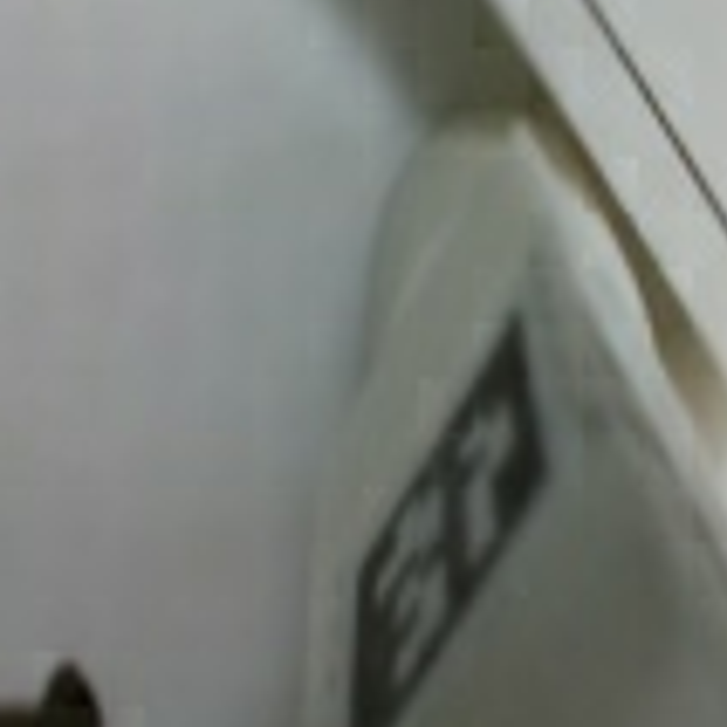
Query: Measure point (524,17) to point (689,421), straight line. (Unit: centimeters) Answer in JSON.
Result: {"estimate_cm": 3.3}
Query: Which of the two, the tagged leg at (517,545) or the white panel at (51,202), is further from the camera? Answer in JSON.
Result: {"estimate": "white panel"}
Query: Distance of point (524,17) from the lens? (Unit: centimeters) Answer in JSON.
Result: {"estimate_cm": 11.2}
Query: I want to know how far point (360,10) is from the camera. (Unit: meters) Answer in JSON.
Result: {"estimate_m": 0.139}
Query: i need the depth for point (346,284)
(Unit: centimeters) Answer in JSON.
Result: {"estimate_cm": 14.6}
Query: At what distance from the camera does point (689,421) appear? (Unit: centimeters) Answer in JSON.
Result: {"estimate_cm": 12.2}
